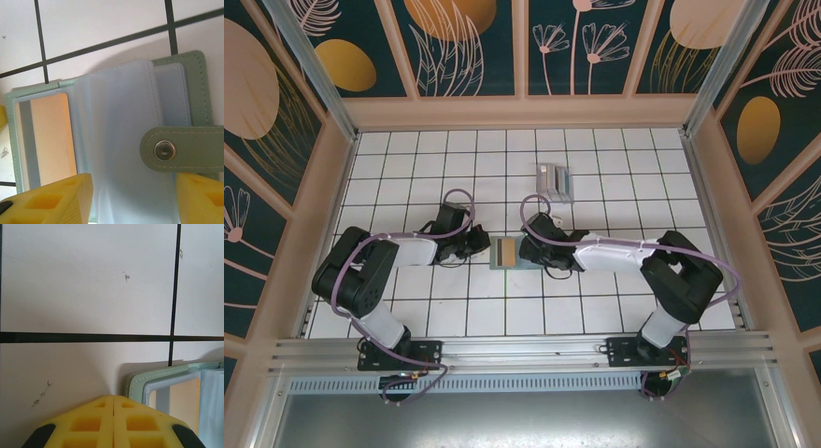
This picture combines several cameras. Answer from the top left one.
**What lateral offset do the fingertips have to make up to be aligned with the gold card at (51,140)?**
Lining my fingers up with the gold card at (51,140) takes a sideways move of 6.0 cm to the left.

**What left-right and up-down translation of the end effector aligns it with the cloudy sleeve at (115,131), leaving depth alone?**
You point straight at the cloudy sleeve at (115,131) after moving 1.1 cm to the left and 1.2 cm up.

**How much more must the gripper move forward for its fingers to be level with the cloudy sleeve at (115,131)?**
Depth-wise, along the approach, the cloudy sleeve at (115,131) lies in front of the fingers by 3.0 cm.

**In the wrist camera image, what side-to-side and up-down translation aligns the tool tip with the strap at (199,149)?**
The end effector points straight at the strap at (199,149) after shifting 3.1 cm to the right and 1.8 cm up.

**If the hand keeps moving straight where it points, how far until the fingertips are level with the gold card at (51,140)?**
The approach-axis offset between the TCP and the gold card at (51,140) is 4.4 cm.

